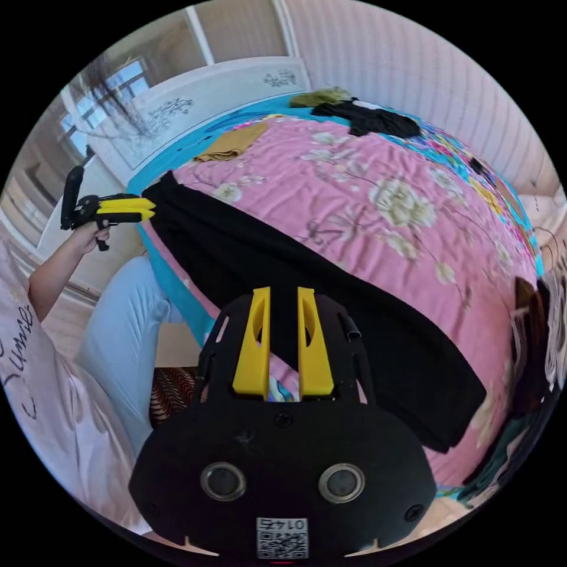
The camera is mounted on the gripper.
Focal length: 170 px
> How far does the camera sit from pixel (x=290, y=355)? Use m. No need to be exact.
0.23
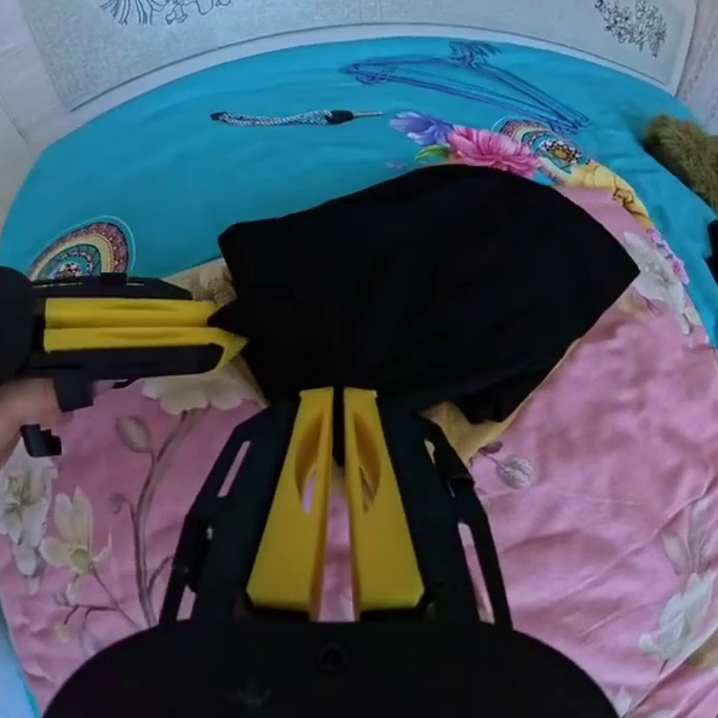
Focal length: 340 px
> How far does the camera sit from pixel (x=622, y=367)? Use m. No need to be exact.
0.26
